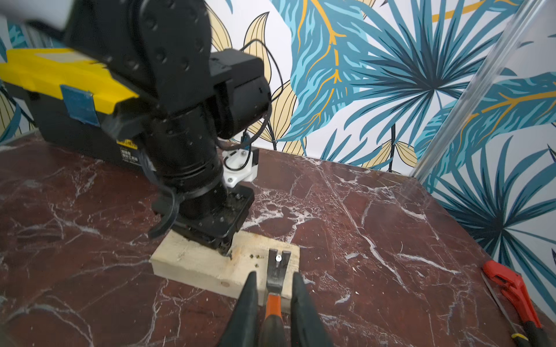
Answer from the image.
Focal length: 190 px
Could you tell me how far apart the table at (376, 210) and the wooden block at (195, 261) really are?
The distance of the table at (376, 210) from the wooden block at (195, 261) is about 0.437m.
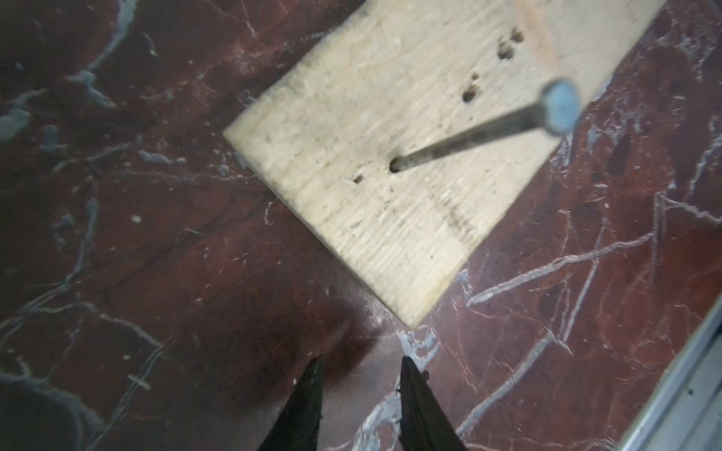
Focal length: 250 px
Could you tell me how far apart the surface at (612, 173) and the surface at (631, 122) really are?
The distance of the surface at (612, 173) from the surface at (631, 122) is about 0.035m.
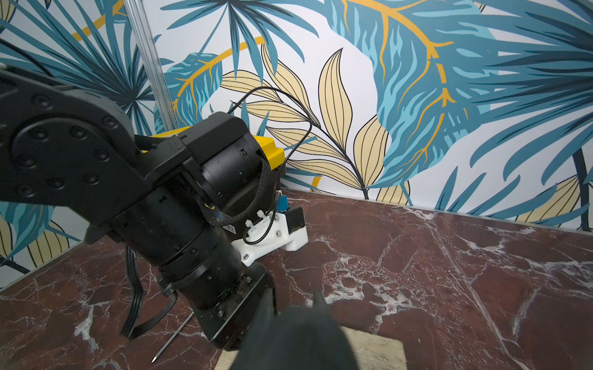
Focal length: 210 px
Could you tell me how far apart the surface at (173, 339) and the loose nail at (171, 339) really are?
The distance of the surface at (173, 339) from the loose nail at (171, 339) is about 0.004m.
